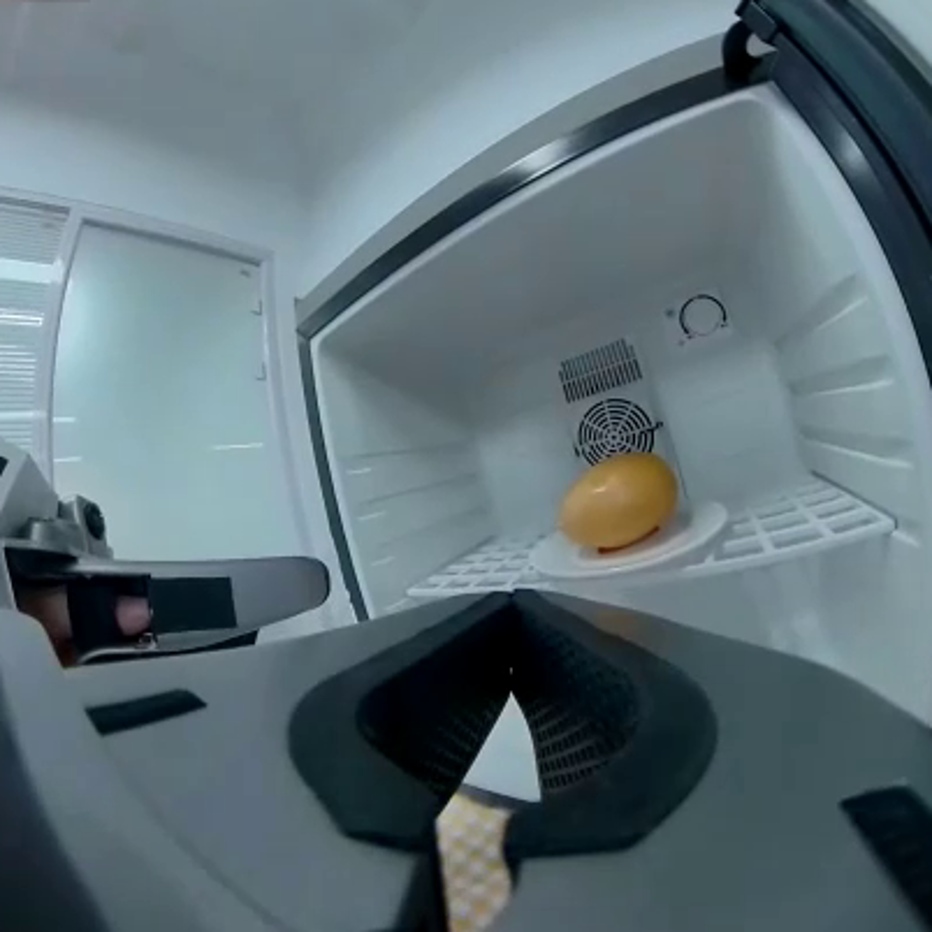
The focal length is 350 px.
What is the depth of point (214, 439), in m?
1.190
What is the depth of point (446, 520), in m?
0.361
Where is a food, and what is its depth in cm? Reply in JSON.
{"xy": [622, 499], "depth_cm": 22.9}
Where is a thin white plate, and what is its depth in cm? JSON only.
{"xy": [592, 562], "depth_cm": 23.5}
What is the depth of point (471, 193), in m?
0.204
